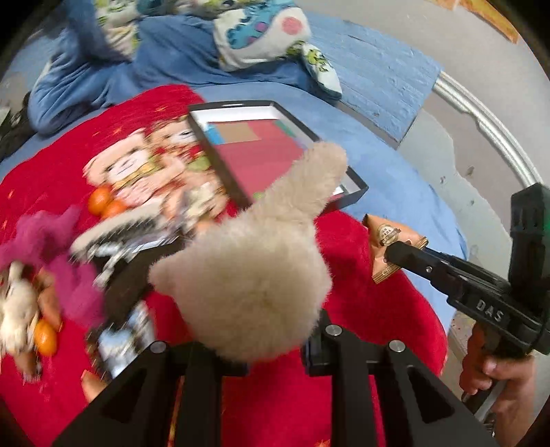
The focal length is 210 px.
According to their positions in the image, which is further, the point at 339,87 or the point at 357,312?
the point at 339,87

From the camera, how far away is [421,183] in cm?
48.2

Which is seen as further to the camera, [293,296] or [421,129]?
[421,129]

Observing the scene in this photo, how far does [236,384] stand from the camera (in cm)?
15.7

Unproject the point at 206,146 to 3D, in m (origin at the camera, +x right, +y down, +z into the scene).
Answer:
(-0.110, -0.139, 0.301)

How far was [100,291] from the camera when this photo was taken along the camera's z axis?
0.438 feet

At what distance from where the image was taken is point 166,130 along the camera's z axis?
335 mm

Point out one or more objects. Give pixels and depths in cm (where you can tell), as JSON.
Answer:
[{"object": "pale plush", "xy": [17, 309]}, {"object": "magenta plush", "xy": [62, 248]}, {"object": "red blanket", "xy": [361, 309], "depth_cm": 23.3}, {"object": "beige plush toy", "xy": [254, 281], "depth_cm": 5.9}]

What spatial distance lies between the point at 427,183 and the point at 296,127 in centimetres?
42.5

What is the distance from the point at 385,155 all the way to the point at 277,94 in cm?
39.7

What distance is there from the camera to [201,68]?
520 millimetres

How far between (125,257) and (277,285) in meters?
0.172

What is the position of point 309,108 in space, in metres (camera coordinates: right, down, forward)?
(0.105, -0.391, 0.562)

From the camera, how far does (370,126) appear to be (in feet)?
2.330

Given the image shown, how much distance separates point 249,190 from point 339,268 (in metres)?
0.160

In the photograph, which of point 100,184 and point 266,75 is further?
point 266,75

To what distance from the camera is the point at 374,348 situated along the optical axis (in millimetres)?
69

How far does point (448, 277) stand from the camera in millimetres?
104
